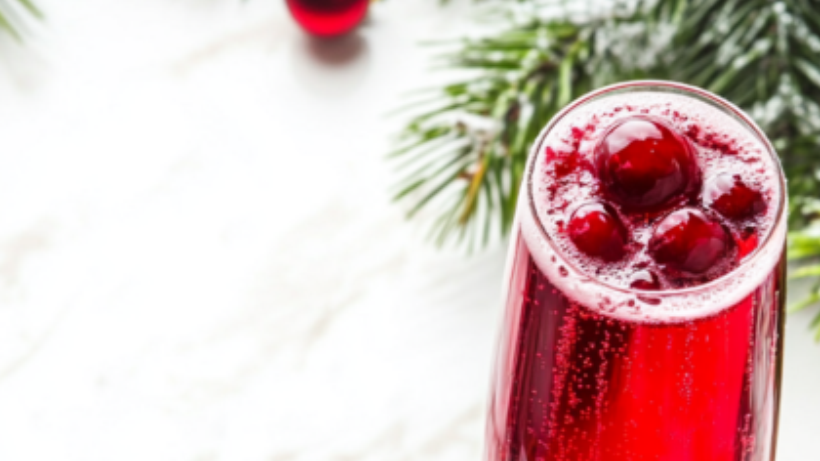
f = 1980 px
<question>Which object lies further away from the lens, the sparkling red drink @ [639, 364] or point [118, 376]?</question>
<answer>point [118, 376]</answer>
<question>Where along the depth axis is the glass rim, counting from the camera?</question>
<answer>15.2 inches</answer>
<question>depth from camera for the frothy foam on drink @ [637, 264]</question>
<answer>14.2 inches</answer>
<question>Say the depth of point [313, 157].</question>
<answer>23.9 inches</answer>
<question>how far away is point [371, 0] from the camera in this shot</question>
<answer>25.0 inches</answer>
